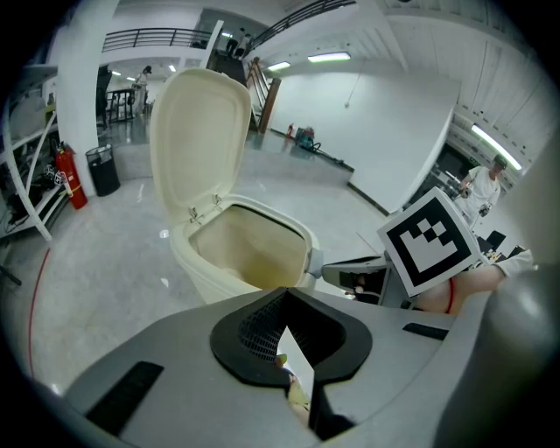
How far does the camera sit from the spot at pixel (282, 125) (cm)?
The camera is 383.1 centimeters from the spot at pixel (282, 125).

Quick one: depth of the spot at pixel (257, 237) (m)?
0.388 meters or so.

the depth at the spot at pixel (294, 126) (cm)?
The spot at pixel (294, 126) sits about 342.1 centimeters away.

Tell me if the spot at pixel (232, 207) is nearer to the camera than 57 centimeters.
Yes.

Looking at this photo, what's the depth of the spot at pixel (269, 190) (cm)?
The depth is 124.6 centimeters.

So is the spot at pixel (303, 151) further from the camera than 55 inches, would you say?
Yes.

